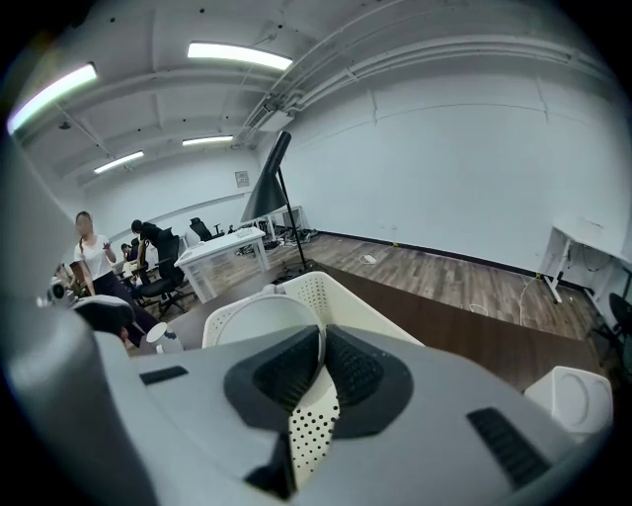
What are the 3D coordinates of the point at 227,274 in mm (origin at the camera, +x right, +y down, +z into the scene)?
(-1652, 395, 2316)

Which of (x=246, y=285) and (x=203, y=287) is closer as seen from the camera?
(x=246, y=285)

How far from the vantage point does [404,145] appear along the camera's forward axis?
1.739 m

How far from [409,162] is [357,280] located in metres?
2.205

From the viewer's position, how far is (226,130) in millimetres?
2844

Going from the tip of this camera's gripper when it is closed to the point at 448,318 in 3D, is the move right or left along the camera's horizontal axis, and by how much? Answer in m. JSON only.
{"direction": "right", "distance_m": 0.328}

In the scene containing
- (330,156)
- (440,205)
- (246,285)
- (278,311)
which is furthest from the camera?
(330,156)

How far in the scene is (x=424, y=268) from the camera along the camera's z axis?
5.733ft

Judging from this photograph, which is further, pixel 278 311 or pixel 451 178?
pixel 451 178

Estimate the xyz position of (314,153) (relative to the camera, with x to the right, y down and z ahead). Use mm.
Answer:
(-179, -2135, 2903)

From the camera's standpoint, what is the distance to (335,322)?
32.6cm

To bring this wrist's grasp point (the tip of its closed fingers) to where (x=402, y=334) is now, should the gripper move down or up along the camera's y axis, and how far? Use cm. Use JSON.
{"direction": "down", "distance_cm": 5.2}

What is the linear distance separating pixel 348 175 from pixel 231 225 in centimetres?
370.5

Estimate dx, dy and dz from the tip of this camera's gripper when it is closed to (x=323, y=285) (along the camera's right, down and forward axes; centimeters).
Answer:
(0.9, 2.1, 21.8)

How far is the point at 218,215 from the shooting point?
13.179 feet

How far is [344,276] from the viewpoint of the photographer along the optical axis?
55.4 centimetres

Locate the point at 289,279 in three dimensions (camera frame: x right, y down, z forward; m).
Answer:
(-0.126, 0.107, 0.559)

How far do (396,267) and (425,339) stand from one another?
1788 mm

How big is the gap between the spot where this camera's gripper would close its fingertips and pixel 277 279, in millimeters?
492

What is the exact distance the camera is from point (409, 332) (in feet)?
0.963

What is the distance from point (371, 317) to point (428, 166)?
7.777 feet

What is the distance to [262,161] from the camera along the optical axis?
438.4cm

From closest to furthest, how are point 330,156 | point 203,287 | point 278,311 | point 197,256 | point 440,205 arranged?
point 278,311
point 197,256
point 440,205
point 203,287
point 330,156

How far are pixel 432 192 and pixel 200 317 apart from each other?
8.562 feet

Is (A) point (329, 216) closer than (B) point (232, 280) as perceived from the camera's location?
No

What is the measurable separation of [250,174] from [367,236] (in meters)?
4.397

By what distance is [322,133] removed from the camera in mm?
2572
